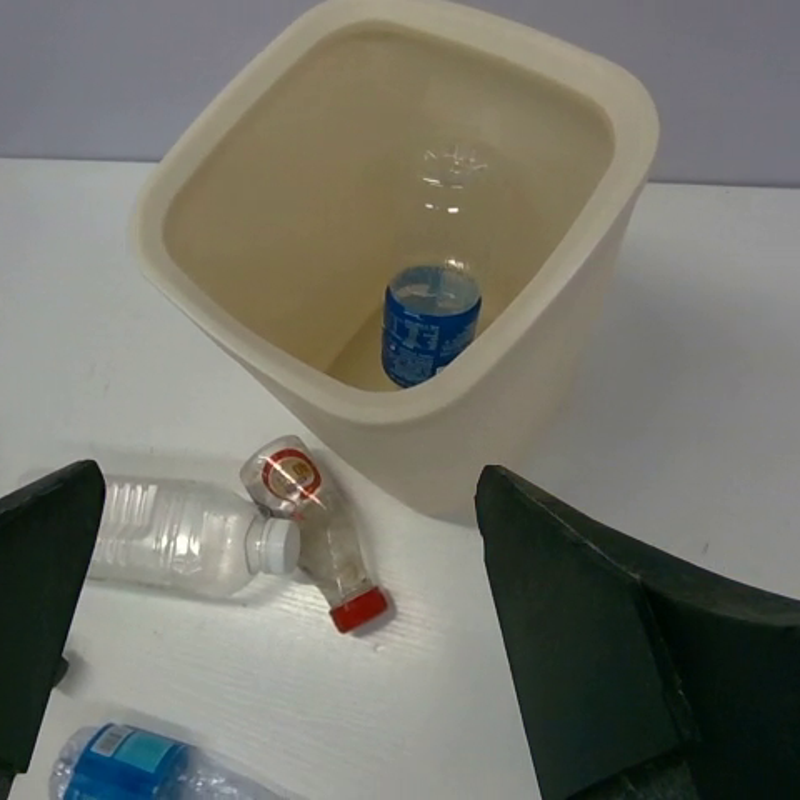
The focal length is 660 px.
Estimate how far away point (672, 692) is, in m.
0.069
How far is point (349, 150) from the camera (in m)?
0.396
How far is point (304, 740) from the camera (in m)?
0.460
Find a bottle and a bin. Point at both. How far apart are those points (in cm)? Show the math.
Bottle: pixel (284, 479), depth ≈ 47.5 cm
Bin: pixel (265, 220), depth ≈ 38.8 cm
Difference in the image plane ≈ 16.4 cm
Depth difference = 47.5 - 38.8 = 8.7 cm
Total distance = sqrt(difference in the image plane^2 + depth difference^2) = sqrt(16.4^2 + 8.7^2) = 18.6 cm
